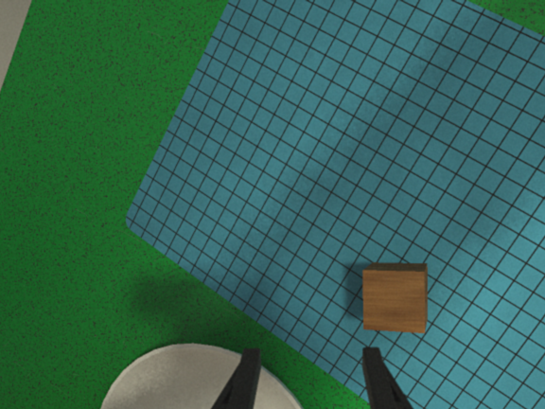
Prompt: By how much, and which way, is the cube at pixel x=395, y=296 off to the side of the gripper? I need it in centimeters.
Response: right: 5.3 centimetres

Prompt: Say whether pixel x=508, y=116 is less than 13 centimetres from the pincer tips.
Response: no

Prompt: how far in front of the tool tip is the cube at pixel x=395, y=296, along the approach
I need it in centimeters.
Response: 12.0 centimetres

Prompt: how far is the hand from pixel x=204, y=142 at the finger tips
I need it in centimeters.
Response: 24.6 centimetres

